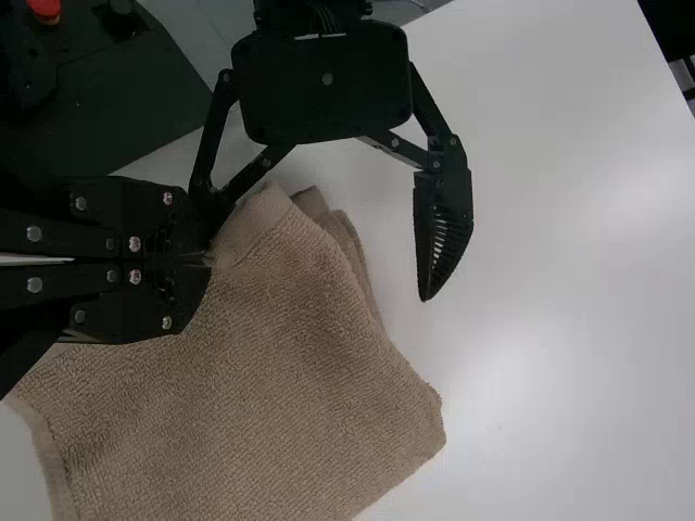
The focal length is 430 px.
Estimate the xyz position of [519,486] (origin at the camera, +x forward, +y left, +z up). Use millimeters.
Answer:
(358, -141, -194)

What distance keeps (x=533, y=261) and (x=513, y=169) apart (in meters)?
0.089

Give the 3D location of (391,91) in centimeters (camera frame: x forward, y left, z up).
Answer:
(20.4, -1.9, 8.0)

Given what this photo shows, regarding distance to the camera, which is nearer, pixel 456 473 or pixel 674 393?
pixel 456 473

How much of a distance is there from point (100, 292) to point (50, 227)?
0.023 m

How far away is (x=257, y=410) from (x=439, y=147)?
0.182 metres

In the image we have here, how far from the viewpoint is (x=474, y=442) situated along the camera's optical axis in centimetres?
34.3

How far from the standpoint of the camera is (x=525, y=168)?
16.20 inches

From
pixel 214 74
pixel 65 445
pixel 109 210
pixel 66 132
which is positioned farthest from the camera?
pixel 214 74

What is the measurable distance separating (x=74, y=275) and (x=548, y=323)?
391mm

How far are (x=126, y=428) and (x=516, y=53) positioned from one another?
1.500 feet

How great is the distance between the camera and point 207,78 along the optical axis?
3.683 feet

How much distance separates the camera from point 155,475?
224 mm

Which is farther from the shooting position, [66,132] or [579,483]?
[66,132]

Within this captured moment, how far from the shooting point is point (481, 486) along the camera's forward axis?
0.340 meters

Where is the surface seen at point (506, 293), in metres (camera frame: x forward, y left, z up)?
(0.380, -0.137, -0.032)

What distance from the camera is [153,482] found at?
8.79 inches

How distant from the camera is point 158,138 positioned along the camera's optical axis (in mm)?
709

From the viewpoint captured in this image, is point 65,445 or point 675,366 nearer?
point 65,445

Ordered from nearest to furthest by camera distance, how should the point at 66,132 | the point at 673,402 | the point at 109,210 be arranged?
1. the point at 109,210
2. the point at 673,402
3. the point at 66,132

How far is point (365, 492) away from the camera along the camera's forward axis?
261mm

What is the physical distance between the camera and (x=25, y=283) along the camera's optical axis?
0.106 m

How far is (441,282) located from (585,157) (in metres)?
0.306
